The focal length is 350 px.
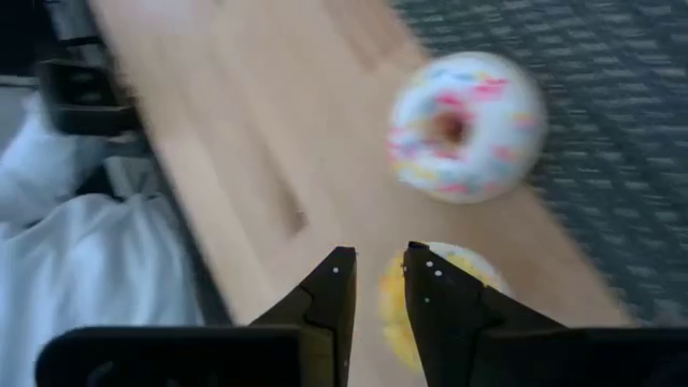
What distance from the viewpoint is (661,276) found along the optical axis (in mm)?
97

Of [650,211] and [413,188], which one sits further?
[413,188]

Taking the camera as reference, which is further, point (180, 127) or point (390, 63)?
point (180, 127)

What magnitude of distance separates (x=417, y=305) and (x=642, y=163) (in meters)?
0.076

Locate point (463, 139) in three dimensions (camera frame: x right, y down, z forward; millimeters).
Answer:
(40, -19, 116)

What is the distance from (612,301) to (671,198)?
0.034 m

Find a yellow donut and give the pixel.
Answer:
(395, 309)

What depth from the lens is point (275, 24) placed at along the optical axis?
0.175 m

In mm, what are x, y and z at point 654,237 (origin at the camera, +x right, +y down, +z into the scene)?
(87, 12, 97)

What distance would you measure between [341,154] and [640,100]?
0.345 ft

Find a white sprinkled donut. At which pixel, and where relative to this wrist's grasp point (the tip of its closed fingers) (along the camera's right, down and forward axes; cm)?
[463,127], offset (2.9, -4.1, 0.7)

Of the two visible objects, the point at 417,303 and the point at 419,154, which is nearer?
the point at 417,303

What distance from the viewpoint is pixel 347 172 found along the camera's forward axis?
0.518ft

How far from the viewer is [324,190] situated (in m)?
0.167

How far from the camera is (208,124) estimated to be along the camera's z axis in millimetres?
216

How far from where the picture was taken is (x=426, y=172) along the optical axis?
121mm

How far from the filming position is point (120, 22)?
0.271 m

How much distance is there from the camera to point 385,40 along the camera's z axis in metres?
0.140

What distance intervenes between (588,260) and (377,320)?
3.39 inches
